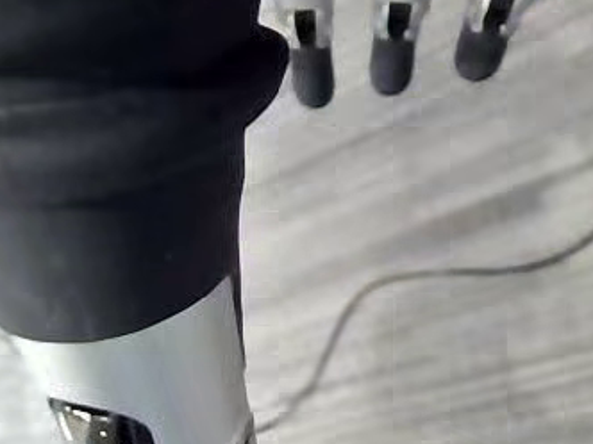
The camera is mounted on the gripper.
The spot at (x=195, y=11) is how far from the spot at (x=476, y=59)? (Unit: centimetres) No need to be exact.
18 centimetres.
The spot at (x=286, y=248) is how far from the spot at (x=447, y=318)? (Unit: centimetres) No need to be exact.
23 centimetres.
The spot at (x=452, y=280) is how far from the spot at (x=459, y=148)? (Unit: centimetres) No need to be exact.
15 centimetres.
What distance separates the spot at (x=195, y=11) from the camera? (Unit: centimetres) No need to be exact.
5 centimetres.
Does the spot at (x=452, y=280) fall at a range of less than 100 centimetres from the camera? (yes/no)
Yes.
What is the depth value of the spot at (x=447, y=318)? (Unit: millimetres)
619 millimetres.
